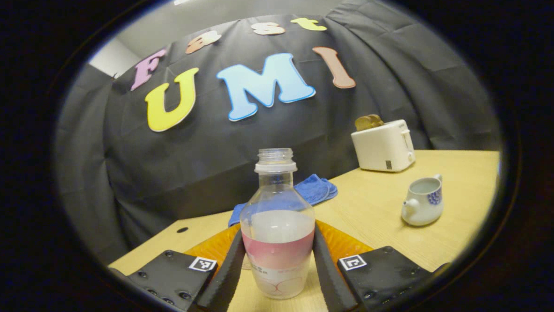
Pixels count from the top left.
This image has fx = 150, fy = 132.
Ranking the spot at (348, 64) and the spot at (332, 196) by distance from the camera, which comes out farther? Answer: spot at (348, 64)
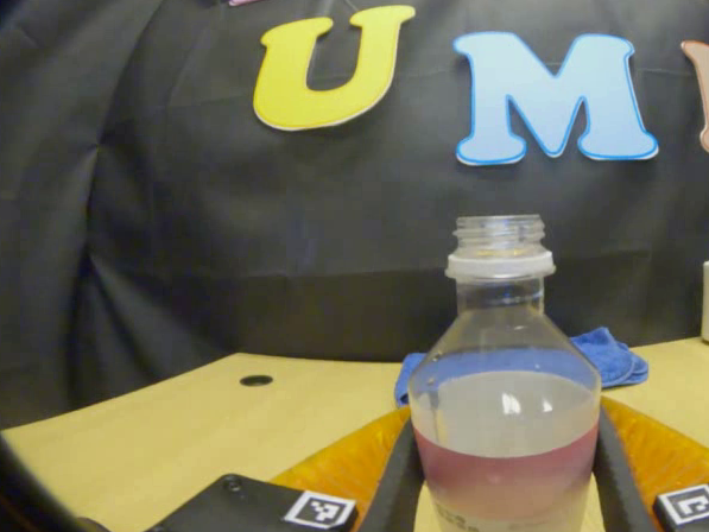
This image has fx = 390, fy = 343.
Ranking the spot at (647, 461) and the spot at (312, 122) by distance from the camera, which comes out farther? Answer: spot at (312, 122)
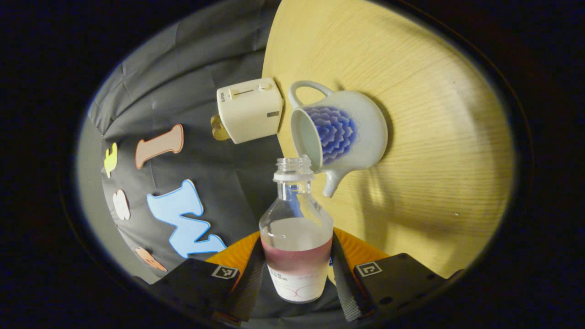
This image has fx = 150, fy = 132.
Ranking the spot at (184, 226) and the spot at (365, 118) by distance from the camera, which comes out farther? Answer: spot at (184, 226)
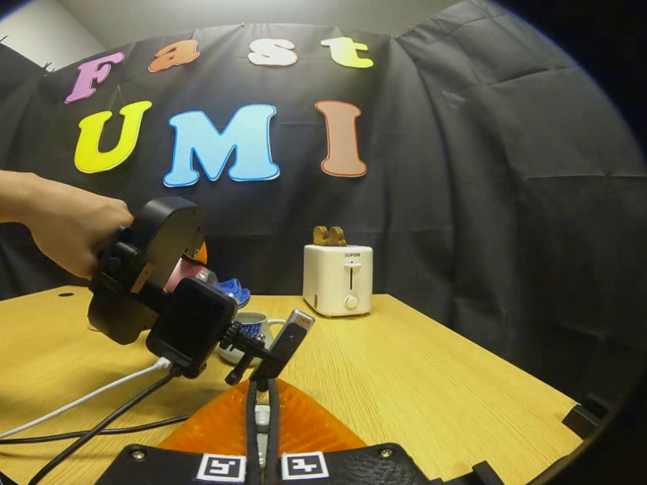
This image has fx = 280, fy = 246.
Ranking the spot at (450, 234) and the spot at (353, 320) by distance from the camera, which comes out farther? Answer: spot at (450, 234)
